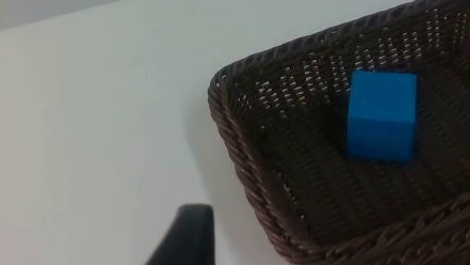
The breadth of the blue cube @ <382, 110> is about 48 mm.
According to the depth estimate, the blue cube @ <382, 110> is 493 mm from the camera.
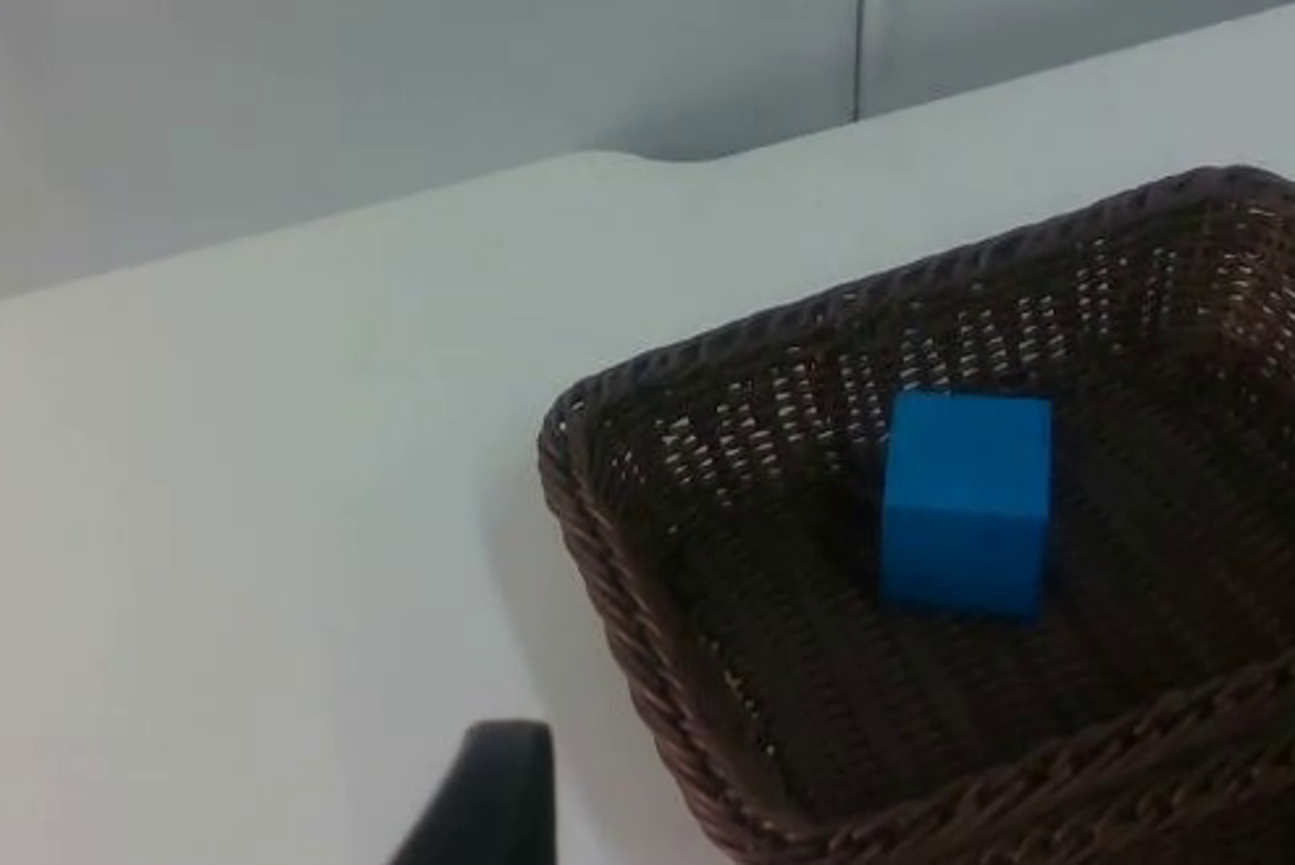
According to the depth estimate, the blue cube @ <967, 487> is 494 mm from the camera.
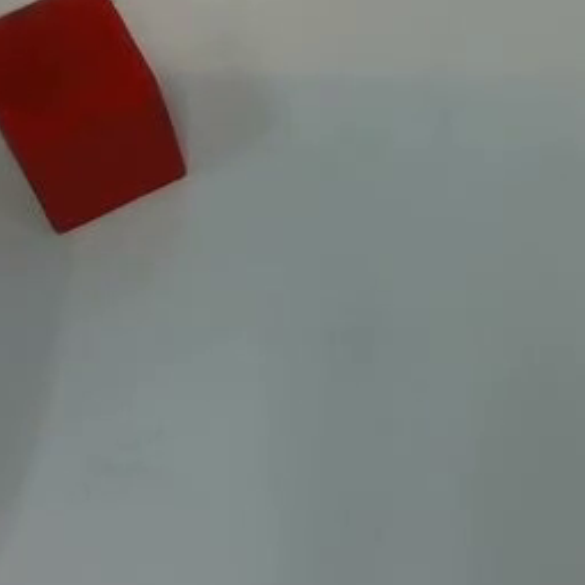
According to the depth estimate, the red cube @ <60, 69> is 428 mm from the camera.
